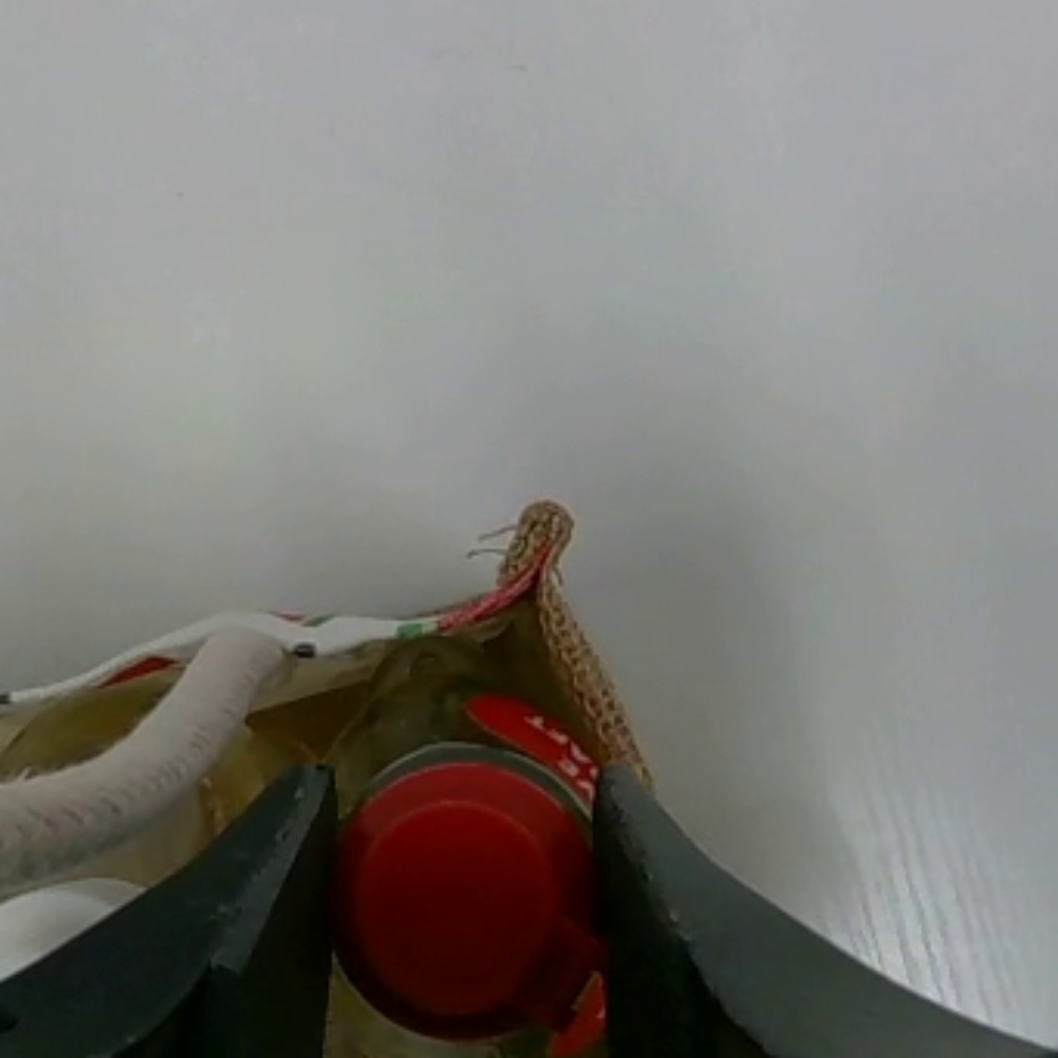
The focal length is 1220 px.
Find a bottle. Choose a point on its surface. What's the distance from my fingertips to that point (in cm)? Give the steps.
Where the fingertips would meet: at (457, 797), depth ≈ 14.9 cm
Bottle: at (466, 935), depth ≈ 12.2 cm
Ahead = object depth − fingertip depth = 12.2 − 14.9 = -2.7 cm
Right of the fingertips ≈ 0.1 cm
Down from the fingertips ≈ 1.0 cm
Total distance = √(ahead² + right² + down²) = √((-2.7)² + 0.1² + 1.0²) = 2.9 cm
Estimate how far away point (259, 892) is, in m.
0.10
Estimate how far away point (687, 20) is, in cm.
35.5
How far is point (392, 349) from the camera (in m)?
0.34
